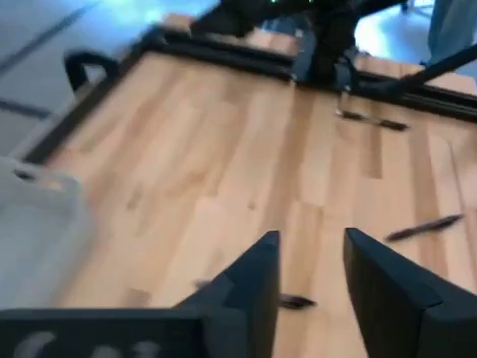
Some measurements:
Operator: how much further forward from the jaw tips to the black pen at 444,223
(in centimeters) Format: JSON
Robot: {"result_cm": 34.6}
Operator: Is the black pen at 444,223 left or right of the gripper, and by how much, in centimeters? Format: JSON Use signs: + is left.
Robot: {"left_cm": -23.5}
